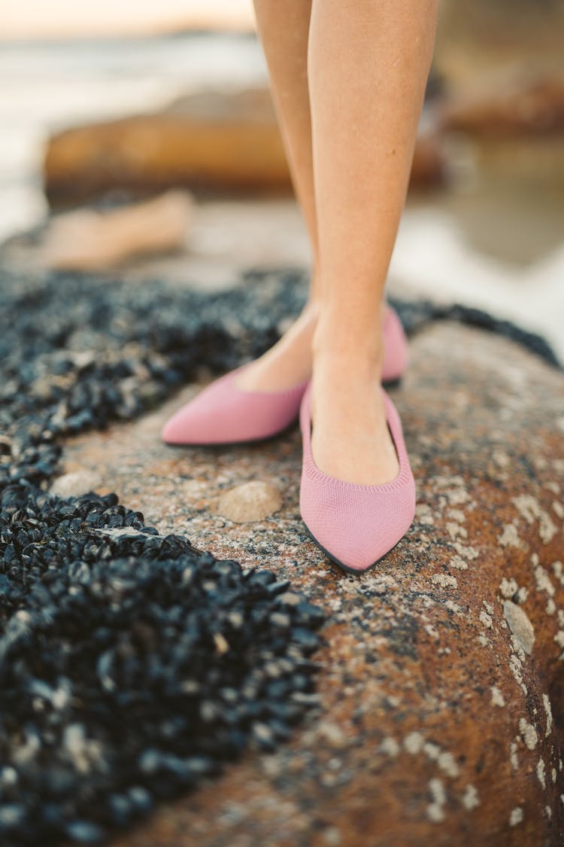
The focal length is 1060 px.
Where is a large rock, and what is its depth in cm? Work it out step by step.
Location: (189, 150)
Endpoints: (47, 156), (435, 140)
Size in the image = √((435 - 47)² + (156 - 140)²) = 388 px
Real size ≈ 98.0 cm
Depth = focal length × real size / size in the image = 1060 × 98.0 / 388 = 267.7 cm
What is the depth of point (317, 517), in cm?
75.8
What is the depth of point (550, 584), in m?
0.84
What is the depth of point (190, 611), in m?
0.67
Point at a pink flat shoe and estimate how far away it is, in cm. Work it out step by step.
Location: (262, 406)
Endpoints: (162, 439), (406, 347)
Size in the image = √((406 - 162)² + (439 - 347)²) = 261 px
Real size ≈ 22.2 cm
Depth = focal length × real size / size in the image = 1060 × 22.2 / 261 = 90.2 cm
